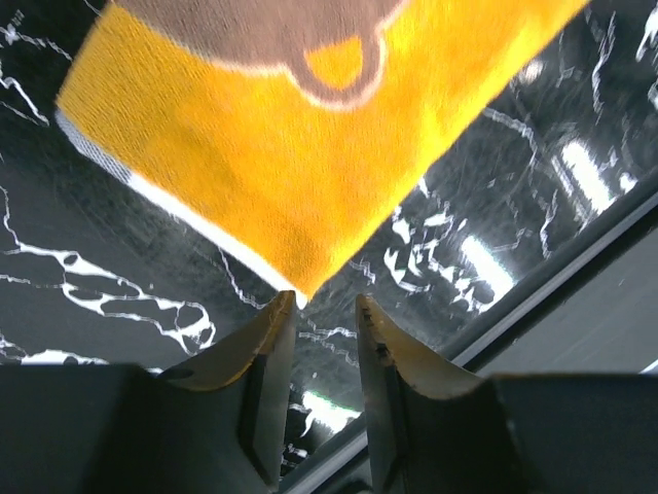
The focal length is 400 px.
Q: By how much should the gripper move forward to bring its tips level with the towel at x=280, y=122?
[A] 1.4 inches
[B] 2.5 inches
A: [B]
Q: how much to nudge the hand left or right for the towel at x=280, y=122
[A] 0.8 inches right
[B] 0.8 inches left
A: [B]
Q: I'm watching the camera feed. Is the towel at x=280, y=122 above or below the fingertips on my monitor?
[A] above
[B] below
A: [A]
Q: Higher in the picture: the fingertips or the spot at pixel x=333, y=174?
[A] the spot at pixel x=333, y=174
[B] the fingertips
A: [A]
